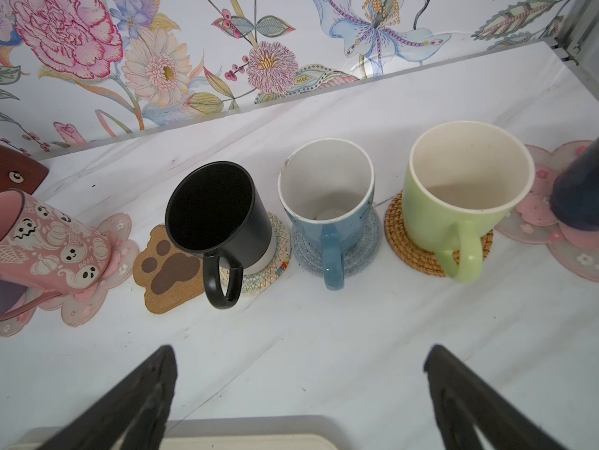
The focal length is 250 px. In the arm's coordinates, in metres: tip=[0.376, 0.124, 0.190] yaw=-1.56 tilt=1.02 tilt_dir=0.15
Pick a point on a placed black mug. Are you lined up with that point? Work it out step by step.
Placed black mug: pixel (591, 202)
Spot straight below the gripper: (337, 370)
Gap right in the picture ≈ 0.231 m
Gap up in the picture ≈ 0.113 m
Picture right, in the arm's axes = (cos(yaw), sin(yaw)) = (cos(-1.56), sin(-1.56)) = (0.011, -1.000)
Picture up, in the arm's axes = (-sin(yaw), cos(yaw)) = (1.000, 0.011)
Move = gap right · picture right + gap up · picture up = 0.231 · (0.011, -1.000) + 0.113 · (1.000, 0.011) = (0.116, -0.230) m
New position = tip + move = (0.376, 0.124) + (0.116, -0.230) = (0.492, -0.106) m
Distance to move = √(0.116² + (-0.230)²) = 0.258 m
Lined up (within 0.02 m)? 0.258 ≥ 0.02, so no
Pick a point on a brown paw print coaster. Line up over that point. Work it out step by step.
Brown paw print coaster: pixel (168, 270)
Spot straight below the gripper: (337, 370)
Gap right in the picture ≈ -0.210 m
Gap up in the picture ≈ 0.107 m
Picture right, in the arm's axes = (cos(yaw), sin(yaw)) = (cos(-1.56), sin(-1.56)) = (0.011, -1.000)
Picture up, in the arm's axes = (-sin(yaw), cos(yaw)) = (1.000, 0.011)
Move = gap right · picture right + gap up · picture up = -0.210 · (0.011, -1.000) + 0.107 · (1.000, 0.011) = (0.105, 0.211) m
New position = tip + move = (0.376, 0.124) + (0.105, 0.211) = (0.481, 0.335) m
Distance to move = √(0.105² + 0.211²) = 0.236 m
Lined up before moving (within 0.02 m)? 0.236 ≥ 0.02, so no
